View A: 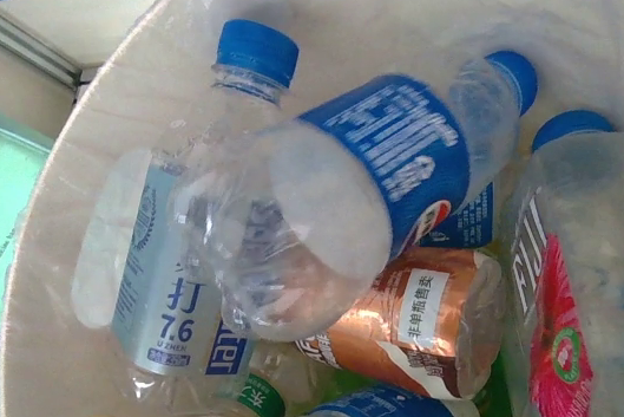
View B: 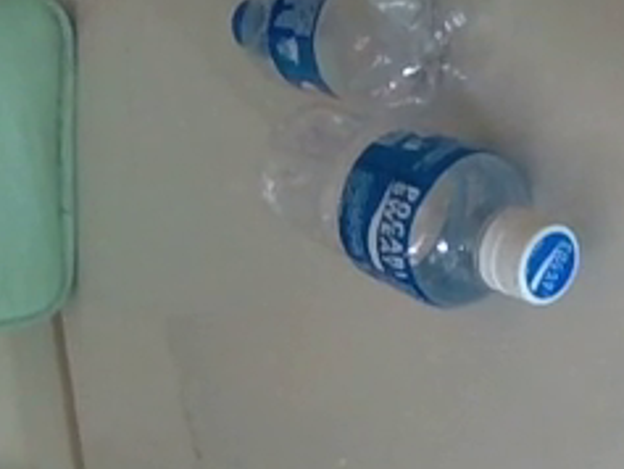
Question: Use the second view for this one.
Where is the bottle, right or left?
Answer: Right

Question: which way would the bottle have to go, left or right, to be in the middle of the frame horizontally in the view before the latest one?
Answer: Right

